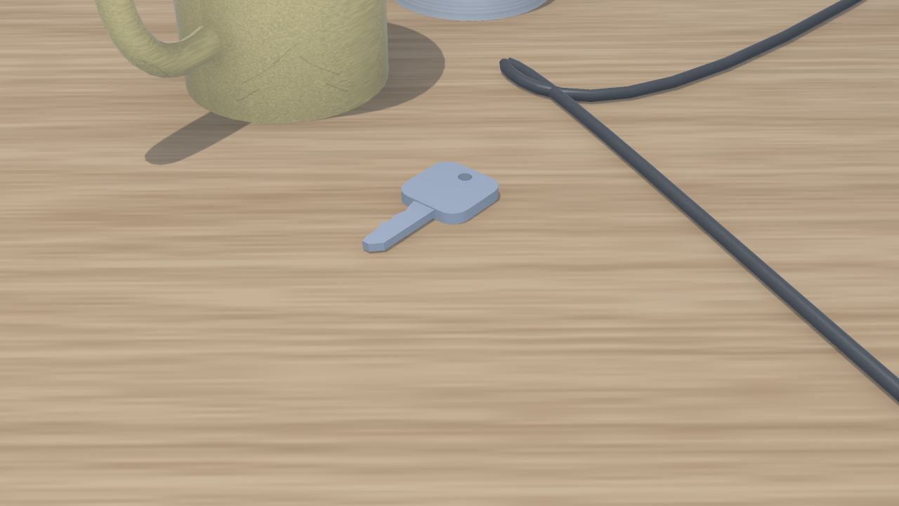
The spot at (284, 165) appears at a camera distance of 33.6 cm.
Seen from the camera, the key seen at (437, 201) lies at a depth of 31.4 cm.
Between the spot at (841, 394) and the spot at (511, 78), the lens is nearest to the spot at (841, 394).
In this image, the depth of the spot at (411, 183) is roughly 32.1 cm.
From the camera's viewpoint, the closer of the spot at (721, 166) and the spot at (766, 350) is the spot at (766, 350).
